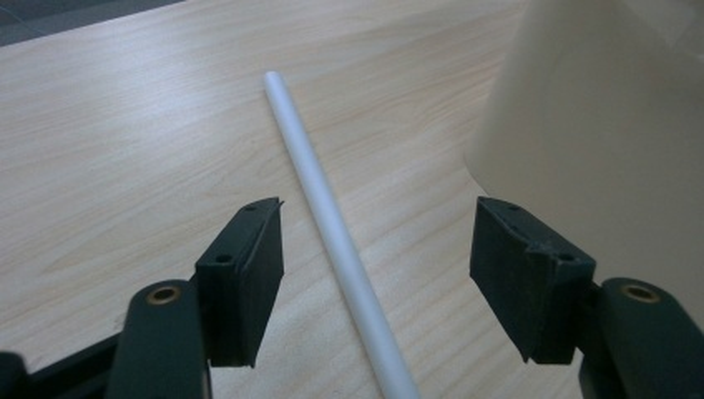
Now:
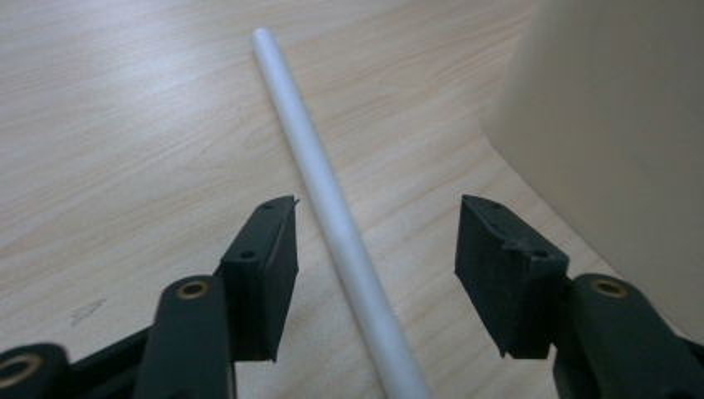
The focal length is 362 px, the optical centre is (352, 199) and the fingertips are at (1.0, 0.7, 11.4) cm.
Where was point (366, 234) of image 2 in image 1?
[362, 252]
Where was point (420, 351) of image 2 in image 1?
[408, 351]
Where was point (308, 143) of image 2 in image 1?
[312, 173]
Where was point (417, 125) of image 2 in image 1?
[407, 157]
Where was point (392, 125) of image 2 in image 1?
[385, 157]
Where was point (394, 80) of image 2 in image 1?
[387, 117]
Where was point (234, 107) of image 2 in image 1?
[248, 140]
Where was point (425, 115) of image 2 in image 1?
[414, 148]
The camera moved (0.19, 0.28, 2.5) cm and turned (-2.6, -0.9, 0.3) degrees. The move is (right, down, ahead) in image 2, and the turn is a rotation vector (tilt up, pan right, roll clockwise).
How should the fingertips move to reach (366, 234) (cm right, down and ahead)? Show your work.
Match in image 1: (362, 252)
Lens distortion: small
With the camera's turn undone = (362, 252) rotated by (2.6, 0.9, -0.3) degrees = (368, 235)
Disparity in x = 368 - 366 = 2 px, too small to triangulate
Estimated depth ≈ 14.3 cm
Right of the camera = (x - centre x) · depth / focal length = (366 - 352) · 14.3 / 362 = 0.6 cm
Down from the camera = (y - centre y) · depth / focal length = (234 - 199) · 14.3 / 362 = 1.4 cm
Offset = (right, down, depth) - fingertips = (0.6, 1.4, 14.3) - (1.0, 0.7, 11.4) = (-0.4, 0.7, 2.9) cm
Between the fingers? no
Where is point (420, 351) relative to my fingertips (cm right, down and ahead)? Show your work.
Match in image 1: (408, 351)
Lens distortion: small
With the camera's turn undone = (408, 351) rotated by (2.6, 0.9, -0.3) degrees = (414, 332)
Disparity in y = 332 - 351 = -19 px
Pixels from centre = 332 - 199 = 133 px
Depth = (focal length · move down - pixels from centre · move ahead) / disparity = (362 · 0.28 - 133 · 2.5) / (-19) = (101.36 - 332.5) / (-19) = -231.14 / (-19) = 12.2 cm
Right of the camera = (x - centre x) · depth / focal length = (420 - 352) · 12.2 / 362 = 2.3 cm
Down from the camera = (y - centre y) · depth / focal length = (351 - 199) · 12.2 / 362 = 5.1 cm
Offset = (right, down, depth) - fingertips = (2.3, 5.1, 12.2) - (1.0, 0.7, 11.4) = (1.3, 4.4, 0.8) cm
Between the fingers? no
